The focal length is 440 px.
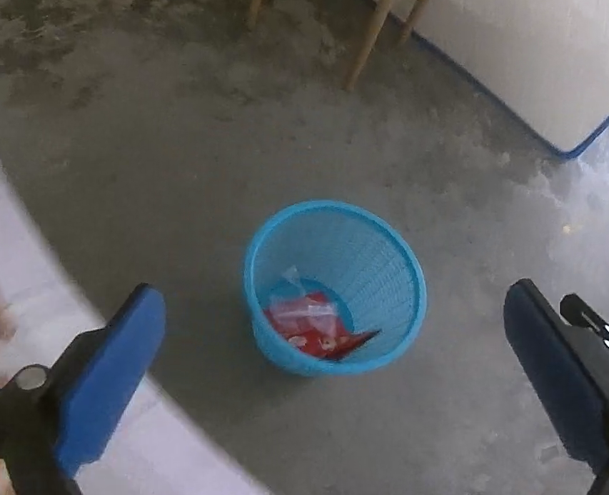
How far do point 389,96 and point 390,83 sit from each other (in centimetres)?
5.7

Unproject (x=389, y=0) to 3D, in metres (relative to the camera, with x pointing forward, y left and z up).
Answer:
(0.819, -0.179, 0.524)

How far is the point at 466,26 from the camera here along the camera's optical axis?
113.1cm

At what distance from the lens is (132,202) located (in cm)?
79.5

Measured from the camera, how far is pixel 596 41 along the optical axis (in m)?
0.91

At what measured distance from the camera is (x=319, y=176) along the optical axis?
3.051 feet

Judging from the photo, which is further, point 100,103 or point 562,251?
point 562,251

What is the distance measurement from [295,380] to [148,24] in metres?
0.96

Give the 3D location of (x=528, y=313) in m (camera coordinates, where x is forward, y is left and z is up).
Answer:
(0.097, -0.054, -0.018)

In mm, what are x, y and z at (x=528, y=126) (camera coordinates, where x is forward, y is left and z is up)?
(1210, -704, 359)

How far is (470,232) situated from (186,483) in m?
0.88

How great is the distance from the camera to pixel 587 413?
0.07 meters

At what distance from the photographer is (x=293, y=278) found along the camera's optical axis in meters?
0.76

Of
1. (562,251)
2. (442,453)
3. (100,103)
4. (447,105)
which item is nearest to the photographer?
(442,453)

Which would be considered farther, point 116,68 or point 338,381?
point 116,68

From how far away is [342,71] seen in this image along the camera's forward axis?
1.11 metres

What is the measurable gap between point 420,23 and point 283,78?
53.6cm

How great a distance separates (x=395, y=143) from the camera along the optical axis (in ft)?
3.39

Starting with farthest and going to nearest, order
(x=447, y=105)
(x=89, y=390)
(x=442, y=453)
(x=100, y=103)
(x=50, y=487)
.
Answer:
(x=447, y=105) > (x=100, y=103) > (x=442, y=453) > (x=89, y=390) > (x=50, y=487)

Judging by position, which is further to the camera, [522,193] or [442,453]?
[522,193]

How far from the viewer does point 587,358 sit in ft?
0.25

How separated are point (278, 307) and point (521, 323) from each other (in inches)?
25.42

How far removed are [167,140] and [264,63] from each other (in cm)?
35.8
